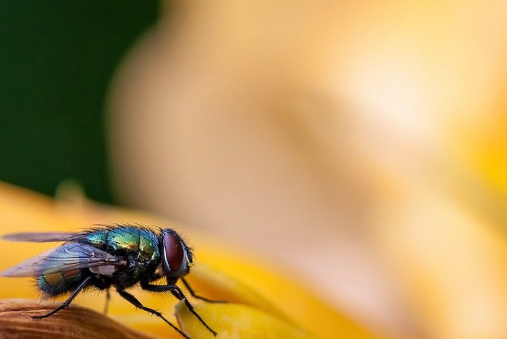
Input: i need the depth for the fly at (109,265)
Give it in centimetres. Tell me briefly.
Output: Maybe 9.2 cm.
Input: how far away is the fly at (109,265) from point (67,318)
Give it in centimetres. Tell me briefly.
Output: roughly 0.9 cm
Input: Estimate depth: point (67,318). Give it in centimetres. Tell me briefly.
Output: 8.3 cm or so.
